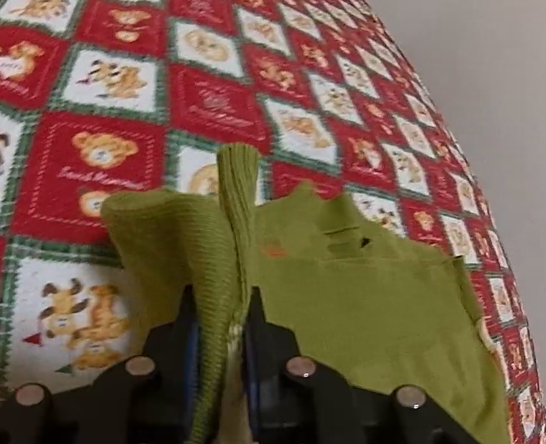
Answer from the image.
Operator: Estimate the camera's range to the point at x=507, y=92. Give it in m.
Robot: ~1.300m
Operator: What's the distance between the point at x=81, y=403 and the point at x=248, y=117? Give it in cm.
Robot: ~28.2cm
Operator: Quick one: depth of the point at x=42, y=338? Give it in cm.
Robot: ~14.7cm
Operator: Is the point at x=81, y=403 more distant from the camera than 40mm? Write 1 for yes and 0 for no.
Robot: 1
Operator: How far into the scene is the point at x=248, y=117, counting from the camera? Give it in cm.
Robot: ~31.2cm
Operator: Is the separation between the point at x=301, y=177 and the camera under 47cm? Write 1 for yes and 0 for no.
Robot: 1
